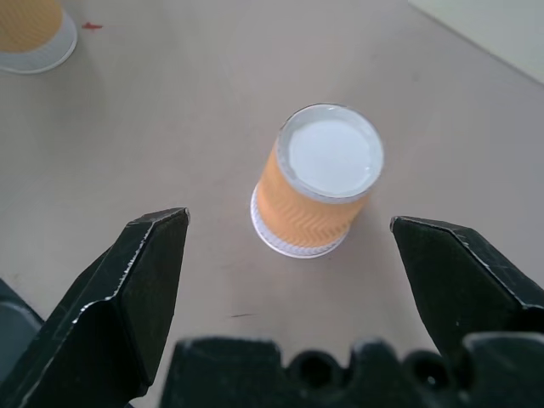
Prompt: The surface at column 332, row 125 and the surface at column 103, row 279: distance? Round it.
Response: My estimate is 14 cm.

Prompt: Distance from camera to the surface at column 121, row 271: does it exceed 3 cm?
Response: Yes

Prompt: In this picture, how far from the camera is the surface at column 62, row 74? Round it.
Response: Around 26 cm.

